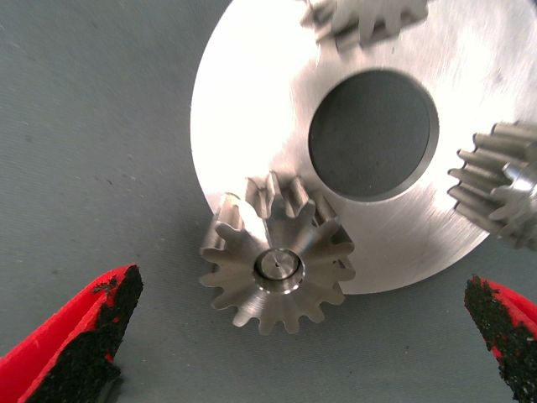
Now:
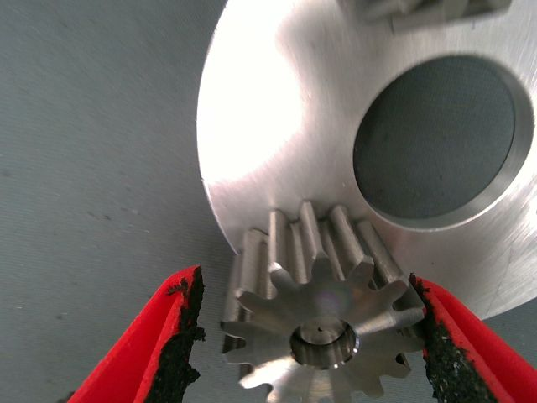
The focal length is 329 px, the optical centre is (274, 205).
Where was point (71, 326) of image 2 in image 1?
[65, 281]
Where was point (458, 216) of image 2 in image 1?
[390, 194]
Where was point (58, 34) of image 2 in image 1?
[89, 32]
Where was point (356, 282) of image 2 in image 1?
[303, 221]
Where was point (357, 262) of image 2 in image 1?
[303, 203]
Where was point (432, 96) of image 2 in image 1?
[369, 100]
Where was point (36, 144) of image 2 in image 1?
[58, 117]
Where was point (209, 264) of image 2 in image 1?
[191, 227]
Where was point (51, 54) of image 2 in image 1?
[81, 47]
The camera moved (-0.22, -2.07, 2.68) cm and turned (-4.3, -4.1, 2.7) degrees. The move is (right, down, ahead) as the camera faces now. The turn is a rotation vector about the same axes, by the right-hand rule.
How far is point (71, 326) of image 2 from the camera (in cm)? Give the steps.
Same point in image 1: (65, 281)
Lens distortion: small
Without the rotation = (65, 281) rotated by (4.3, 4.1, -2.7) degrees = (102, 261)
Shift in y = 261 - 326 = -65 px
Pixels from centre = 261 - 205 = 56 px
Depth = (focal length · move down - pixels from centre · move ahead) / shift = (329 · (-2.07) - 56 · 2.68) / (-65) = (-681.03 - 150.08) / (-65) = -831.11 / (-65) = 12.8 cm
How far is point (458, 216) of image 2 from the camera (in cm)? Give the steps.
Same point in image 1: (390, 194)
Lens distortion: small
Without the rotation = (390, 194) rotated by (4.3, 4.1, -2.7) degrees = (417, 162)
Shift in y = 162 - 216 = -54 px
Pixels from centre = 162 - 205 = -43 px
Depth = (focal length · move down - pixels from centre · move ahead) / shift = (329 · (-2.07) - (-43) · 2.68) / (-54) = (-681.03 - (-115.24)) / (-54) = -565.79 / (-54) = 10.5 cm
